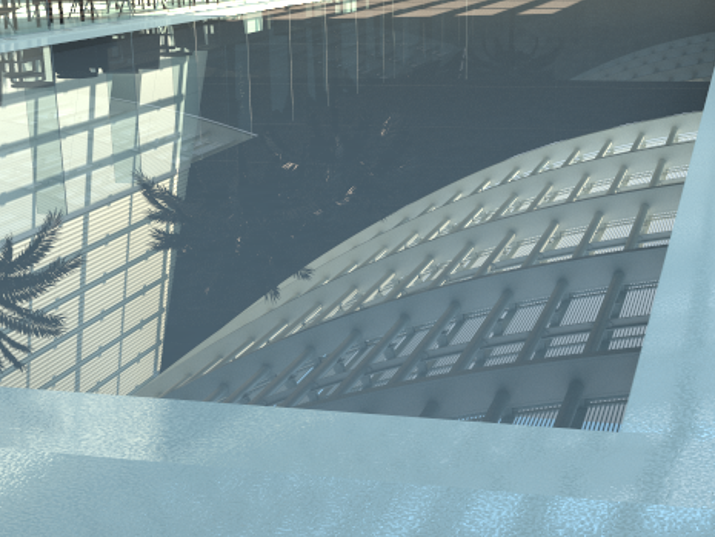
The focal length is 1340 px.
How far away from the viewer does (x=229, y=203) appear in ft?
23.0

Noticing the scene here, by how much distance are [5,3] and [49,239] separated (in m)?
13.9

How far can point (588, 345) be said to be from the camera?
175 inches

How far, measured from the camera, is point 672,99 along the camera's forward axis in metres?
11.2

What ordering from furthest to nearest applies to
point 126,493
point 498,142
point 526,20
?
point 526,20
point 498,142
point 126,493

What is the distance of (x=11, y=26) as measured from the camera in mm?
19391

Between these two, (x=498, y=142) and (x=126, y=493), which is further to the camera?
(x=498, y=142)

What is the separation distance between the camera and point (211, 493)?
3157 millimetres

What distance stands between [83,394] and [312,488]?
112cm

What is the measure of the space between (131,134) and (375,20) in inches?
521

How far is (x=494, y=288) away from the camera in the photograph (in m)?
5.21

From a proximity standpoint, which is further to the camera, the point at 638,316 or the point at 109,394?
the point at 638,316

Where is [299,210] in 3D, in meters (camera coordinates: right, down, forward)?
(-0.29, -0.29, 6.83)

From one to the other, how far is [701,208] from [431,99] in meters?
5.05

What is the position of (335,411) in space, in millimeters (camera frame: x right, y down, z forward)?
(-62, 412, 3841)

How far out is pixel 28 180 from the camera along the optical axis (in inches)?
308

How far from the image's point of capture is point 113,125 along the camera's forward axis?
10170 mm

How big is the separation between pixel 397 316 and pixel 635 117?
5.70m

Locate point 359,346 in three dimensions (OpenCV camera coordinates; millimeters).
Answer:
(5, 263, 4472)

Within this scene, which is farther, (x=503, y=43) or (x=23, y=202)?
(x=503, y=43)

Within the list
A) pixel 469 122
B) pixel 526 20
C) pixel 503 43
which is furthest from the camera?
pixel 526 20

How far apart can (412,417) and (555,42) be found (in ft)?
46.2

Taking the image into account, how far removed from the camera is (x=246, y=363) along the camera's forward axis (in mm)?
4310
